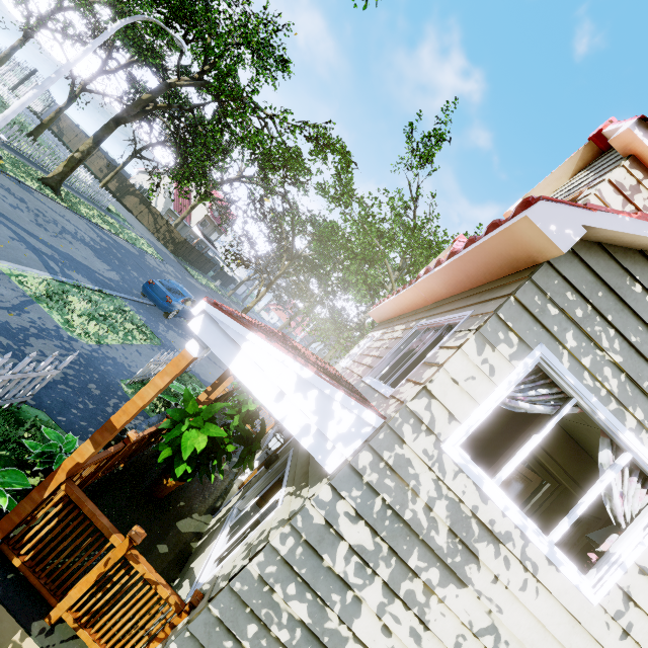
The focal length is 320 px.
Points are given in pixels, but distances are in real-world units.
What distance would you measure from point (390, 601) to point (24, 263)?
37.8ft

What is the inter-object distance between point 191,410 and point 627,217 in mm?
5520

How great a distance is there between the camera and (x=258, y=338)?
3053 millimetres

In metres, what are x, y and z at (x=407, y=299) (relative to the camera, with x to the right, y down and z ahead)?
(1.83, -0.54, 7.11)

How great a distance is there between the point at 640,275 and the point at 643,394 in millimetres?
1159

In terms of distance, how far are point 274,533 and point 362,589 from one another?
36.9 inches

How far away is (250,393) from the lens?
7.87 metres

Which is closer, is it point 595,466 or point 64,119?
point 595,466

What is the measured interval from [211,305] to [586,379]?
367 cm

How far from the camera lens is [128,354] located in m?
9.33

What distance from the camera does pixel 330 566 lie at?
294 cm

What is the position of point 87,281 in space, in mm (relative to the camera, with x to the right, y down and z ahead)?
(-8357, -1485, 11453)

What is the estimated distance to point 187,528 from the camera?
5262mm

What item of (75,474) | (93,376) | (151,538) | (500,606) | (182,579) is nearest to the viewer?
(500,606)

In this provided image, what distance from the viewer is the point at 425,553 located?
9.73 ft

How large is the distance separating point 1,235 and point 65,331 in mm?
4147

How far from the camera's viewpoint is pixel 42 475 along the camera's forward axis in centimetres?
443

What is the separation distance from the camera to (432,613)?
2.93 m

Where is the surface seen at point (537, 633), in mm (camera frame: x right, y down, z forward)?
(1937, 2812, 2945)

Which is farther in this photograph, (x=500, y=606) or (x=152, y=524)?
(x=152, y=524)

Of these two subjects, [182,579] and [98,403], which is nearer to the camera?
[182,579]

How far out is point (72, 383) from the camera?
257 inches

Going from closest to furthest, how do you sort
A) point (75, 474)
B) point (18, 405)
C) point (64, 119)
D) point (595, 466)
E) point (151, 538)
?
1. point (75, 474)
2. point (151, 538)
3. point (18, 405)
4. point (595, 466)
5. point (64, 119)
